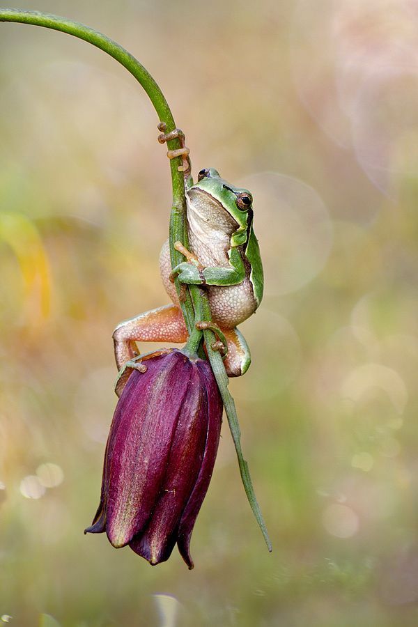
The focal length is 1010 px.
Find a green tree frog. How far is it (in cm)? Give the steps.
Position in the image: (209, 268)
Opposite edges: (119, 391), (238, 189)
Span in pixels = √((238 - 119)² + (391 - 189)²) = 234 px
Real span ≈ 4.5 cm
Distance = focal length × real span / span in pixels = 1010 × 4.5 / 234 = 19.4 cm
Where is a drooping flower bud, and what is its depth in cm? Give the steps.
Position in the image: (160, 455)
Opposite edges: (139, 554), (181, 351)
Span in pixels = √((181 - 139)² + (554 - 351)²) = 207 px
Real span ≈ 3.8 cm
Distance = focal length × real span / span in pixels = 1010 × 3.8 / 207 = 18.5 cm
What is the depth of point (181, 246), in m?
0.190
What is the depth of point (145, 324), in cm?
20.7
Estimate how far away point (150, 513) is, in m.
0.185
